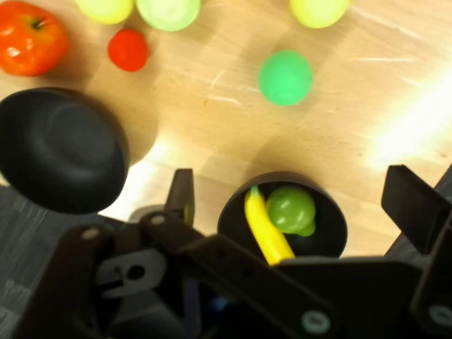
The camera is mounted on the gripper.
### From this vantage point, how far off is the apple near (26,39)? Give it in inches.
14.6

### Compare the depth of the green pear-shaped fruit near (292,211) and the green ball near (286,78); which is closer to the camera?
green ball

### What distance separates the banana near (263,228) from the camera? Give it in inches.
18.0

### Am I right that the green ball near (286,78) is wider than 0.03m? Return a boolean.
true

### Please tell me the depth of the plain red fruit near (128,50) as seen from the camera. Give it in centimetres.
38.8

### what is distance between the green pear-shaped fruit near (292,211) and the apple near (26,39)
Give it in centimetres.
36.1

